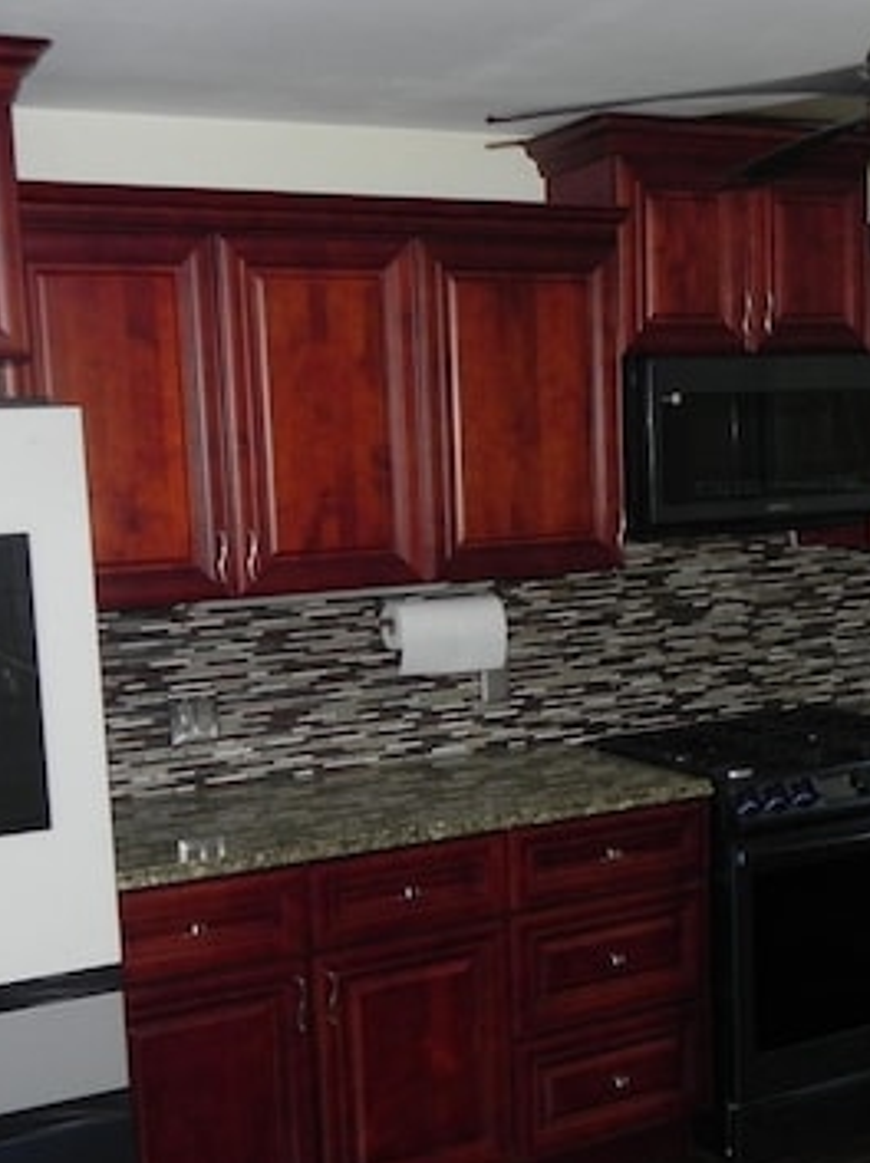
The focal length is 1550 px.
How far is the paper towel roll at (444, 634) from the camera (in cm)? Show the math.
Edges: (382, 638), (508, 632)
Real size ≈ 28.9 cm
Apparent size = √((508 − 382)² + (638 − 632)²) = 126 px
Depth = focal length × real size ÷ apparent size = 1550 × 28.9 ÷ 126 = 355.5 cm
